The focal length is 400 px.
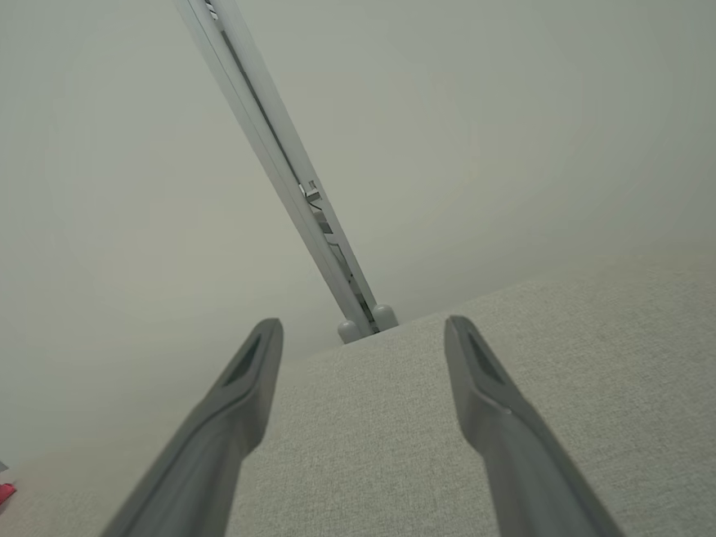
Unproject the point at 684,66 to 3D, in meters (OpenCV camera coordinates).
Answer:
(0.477, -0.295, 0.588)

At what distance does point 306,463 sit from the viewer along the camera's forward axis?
1.024 ft

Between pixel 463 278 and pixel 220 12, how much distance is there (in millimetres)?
563

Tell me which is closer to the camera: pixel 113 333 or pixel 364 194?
pixel 364 194

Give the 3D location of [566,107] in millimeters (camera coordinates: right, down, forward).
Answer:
(314, -242, 616)

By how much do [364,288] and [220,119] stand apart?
14.55 inches

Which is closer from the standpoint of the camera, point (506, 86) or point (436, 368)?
point (436, 368)

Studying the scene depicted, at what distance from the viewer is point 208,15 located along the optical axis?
57.4cm

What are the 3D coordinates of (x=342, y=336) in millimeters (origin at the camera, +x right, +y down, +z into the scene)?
(-33, 133, 782)

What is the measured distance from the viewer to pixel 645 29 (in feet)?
1.872

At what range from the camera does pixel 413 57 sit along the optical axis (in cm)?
59.5

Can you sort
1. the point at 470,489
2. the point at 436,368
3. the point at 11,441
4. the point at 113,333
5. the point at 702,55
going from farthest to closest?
the point at 11,441, the point at 113,333, the point at 702,55, the point at 436,368, the point at 470,489

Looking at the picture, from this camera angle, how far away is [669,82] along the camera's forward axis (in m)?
0.597

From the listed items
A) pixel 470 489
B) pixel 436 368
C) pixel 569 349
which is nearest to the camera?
pixel 470 489

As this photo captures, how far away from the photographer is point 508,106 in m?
0.618

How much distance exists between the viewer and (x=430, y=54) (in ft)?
1.945

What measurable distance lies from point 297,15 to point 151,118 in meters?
0.266

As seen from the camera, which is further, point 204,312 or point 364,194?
point 204,312

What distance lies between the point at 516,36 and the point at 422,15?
0.136 meters

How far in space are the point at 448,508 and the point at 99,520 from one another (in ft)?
1.072

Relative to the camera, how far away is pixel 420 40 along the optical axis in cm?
58.5

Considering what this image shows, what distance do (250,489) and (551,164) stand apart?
626 mm

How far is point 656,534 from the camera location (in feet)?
0.598
